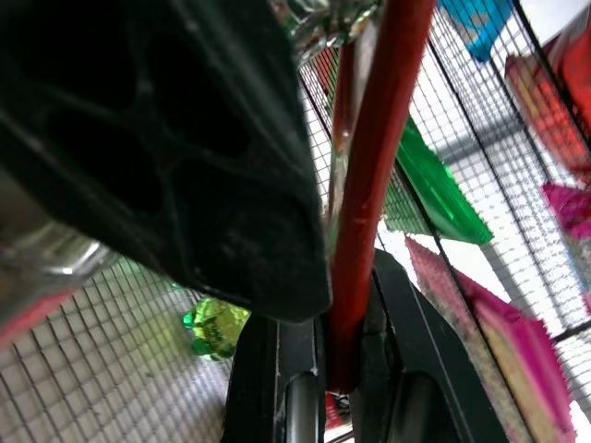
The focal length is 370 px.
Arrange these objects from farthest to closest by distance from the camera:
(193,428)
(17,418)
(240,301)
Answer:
(193,428)
(17,418)
(240,301)

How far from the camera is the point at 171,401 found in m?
0.249

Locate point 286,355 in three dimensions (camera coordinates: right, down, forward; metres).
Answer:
(-0.001, 0.023, 0.061)

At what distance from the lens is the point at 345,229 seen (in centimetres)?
6.2

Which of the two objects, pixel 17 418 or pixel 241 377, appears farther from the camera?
pixel 17 418

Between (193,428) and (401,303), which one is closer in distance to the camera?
(401,303)

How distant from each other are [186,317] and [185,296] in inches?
1.06

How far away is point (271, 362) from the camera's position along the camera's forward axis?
2.40 inches

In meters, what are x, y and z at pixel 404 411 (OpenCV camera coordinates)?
(0.019, 0.032, 0.061)

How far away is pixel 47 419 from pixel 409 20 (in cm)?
20.3

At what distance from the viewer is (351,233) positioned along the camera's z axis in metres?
0.062

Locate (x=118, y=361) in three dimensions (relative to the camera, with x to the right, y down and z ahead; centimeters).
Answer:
(-10.5, 8.5, 21.8)

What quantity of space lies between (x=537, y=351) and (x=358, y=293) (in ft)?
0.528

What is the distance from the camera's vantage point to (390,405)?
6.3 cm

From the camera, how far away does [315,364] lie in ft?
0.198

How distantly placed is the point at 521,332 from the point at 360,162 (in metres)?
0.172

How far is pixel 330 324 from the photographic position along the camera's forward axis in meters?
0.068

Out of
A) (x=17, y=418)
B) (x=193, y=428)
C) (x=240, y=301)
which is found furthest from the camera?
(x=193, y=428)

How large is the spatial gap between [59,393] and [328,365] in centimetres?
16.5

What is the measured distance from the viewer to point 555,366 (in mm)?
172

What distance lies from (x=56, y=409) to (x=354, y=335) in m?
0.169

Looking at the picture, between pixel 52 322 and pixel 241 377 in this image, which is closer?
pixel 241 377

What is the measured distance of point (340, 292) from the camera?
65 millimetres
